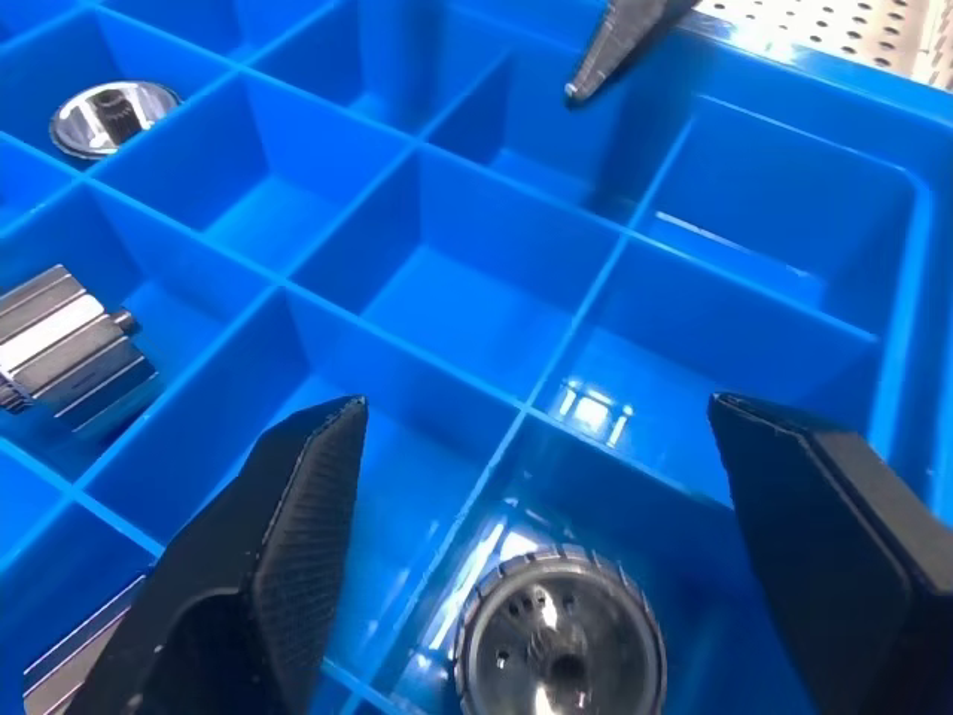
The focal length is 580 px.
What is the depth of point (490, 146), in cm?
18.1
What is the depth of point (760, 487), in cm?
8.2
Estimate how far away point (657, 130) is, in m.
0.159
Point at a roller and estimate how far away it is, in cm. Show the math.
Pixel: (559, 642)
Edges: (454, 629), (658, 629)
Apparent span = 658 - 454 = 204 px
True span ~ 3.5 cm
Distance from the camera = focal length * true span / apparent span = 580 * 3.5 / 204 = 10.0 cm
